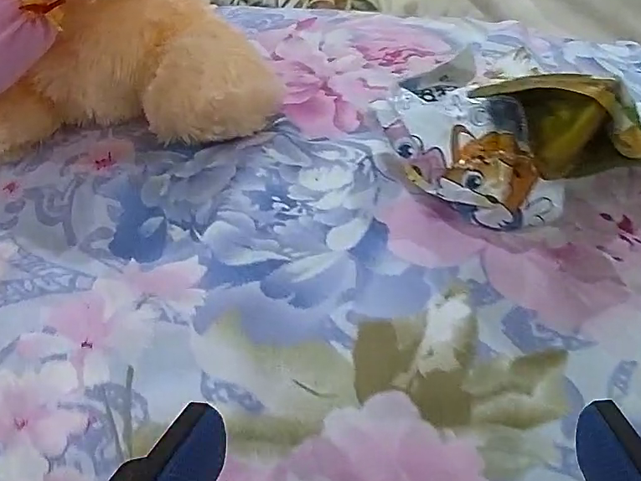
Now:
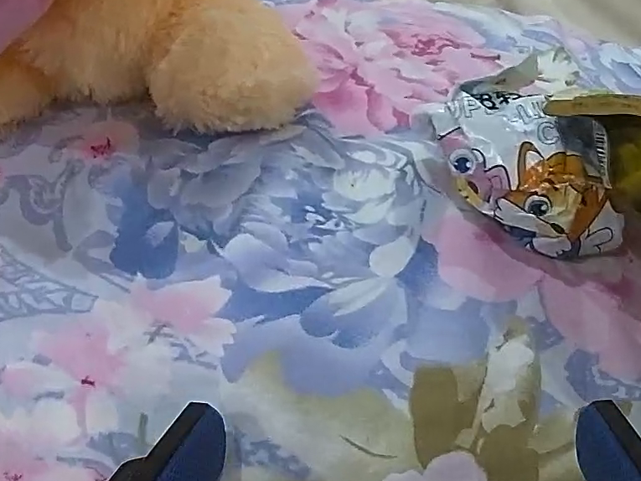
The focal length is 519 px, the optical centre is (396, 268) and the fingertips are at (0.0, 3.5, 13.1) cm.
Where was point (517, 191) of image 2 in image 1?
[453, 169]
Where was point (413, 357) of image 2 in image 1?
[358, 314]
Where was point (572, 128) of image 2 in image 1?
[506, 111]
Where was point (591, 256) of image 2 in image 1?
[535, 226]
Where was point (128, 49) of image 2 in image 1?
[123, 77]
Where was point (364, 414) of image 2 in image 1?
[311, 361]
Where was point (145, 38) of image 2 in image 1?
[137, 66]
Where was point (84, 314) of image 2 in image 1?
[85, 291]
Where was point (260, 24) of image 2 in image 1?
[229, 46]
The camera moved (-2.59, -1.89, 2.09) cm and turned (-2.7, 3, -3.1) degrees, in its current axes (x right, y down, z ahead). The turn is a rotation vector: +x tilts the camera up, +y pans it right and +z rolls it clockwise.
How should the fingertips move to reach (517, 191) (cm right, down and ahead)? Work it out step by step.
In image 1: (453, 169)
Lens distortion: small
With the camera's turn undone = (453, 169) rotated by (2.7, -3, 3.1) degrees = (432, 146)
Shift in x = 432 − 517 = -85 px
Pixels from centre = 432 − 396 = 36 px
Depth = (focal length × move right − pixels from centre × move ahead) ÷ shift = (519 × (-2.59) − 36 × 2.09) ÷ (-85) = (-1344.21 − 75.24) ÷ (-85) = -1419.45 ÷ (-85) = 16.7 cm
Right of the camera ≈ 4.0 cm
Down from the camera ≈ -2.6 cm
Offset = (right, down, depth) − fingertips = (4.0, -2.6, 16.7) − (0.0, 3.5, 13.1) = (4.0, -6.1, 3.6) cm
Between the fingers? no
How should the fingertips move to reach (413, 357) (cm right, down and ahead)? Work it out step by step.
In image 1: (358, 314)
Lens distortion: small
With the camera's turn undone = (358, 314) rotated by (2.7, -3, 3.1) degrees = (329, 287)
Shift in x = 329 − 413 = -84 px
Pixels from centre = 329 − 396 = -67 px
Depth = (focal length × move right − pixels from centre × move ahead) ÷ shift = (519 × (-2.59) − (-67) × 2.09) ÷ (-84) = (-1344.21 − (-140.03)) ÷ (-84) = -1204.18 ÷ (-84) = 14.3 cm
Right of the camera = (x − centre x) × depth ÷ focal length = (413 − 396) × 14.3 ÷ 519 = 0.5 cm
Down from the camera = (y − centre y) × depth ÷ focal length = (357 − 268) × 14.3 ÷ 519 = 2.5 cm
Offset = (right, down, depth) − fingertips = (0.5, 2.5, 14.3) − (0.0, 3.5, 13.1) = (0.5, -1.0, 1.2) cm
Between the fingers? maybe
